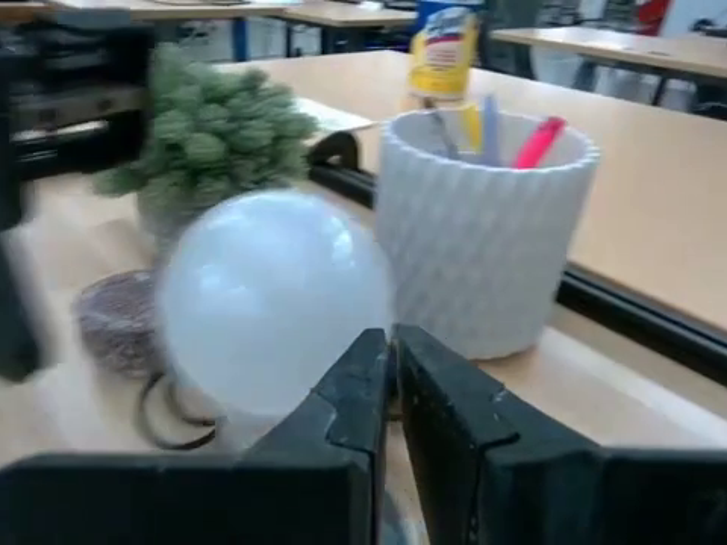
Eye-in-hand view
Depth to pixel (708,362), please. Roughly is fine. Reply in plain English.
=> Pixel (708,362) sits 29 centimetres from the camera.
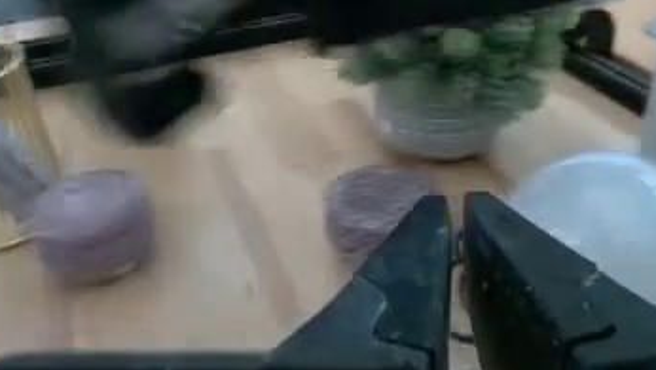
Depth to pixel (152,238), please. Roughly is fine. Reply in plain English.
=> Pixel (152,238) sits 35 centimetres from the camera.
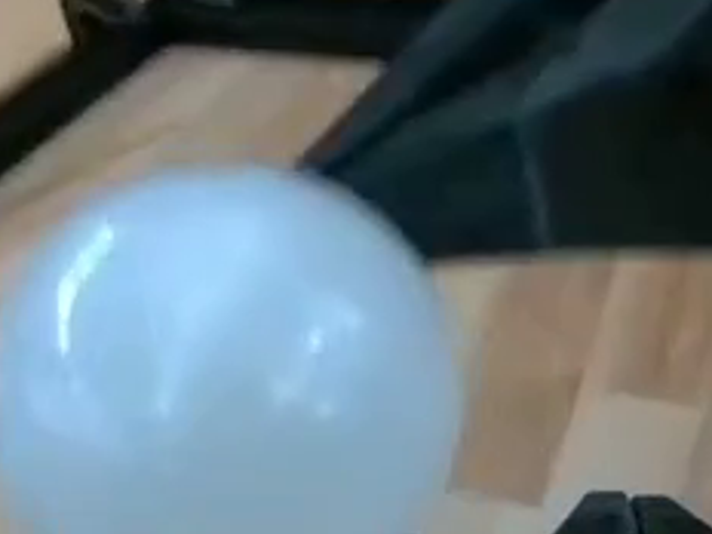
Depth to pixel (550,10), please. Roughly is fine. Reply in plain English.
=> Pixel (550,10) sits 16 centimetres from the camera.
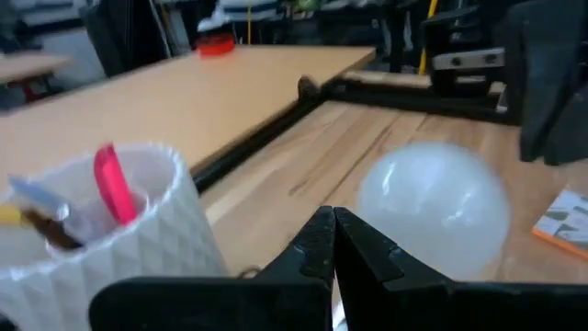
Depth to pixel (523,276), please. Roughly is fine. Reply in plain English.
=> Pixel (523,276) sits 23 centimetres from the camera.
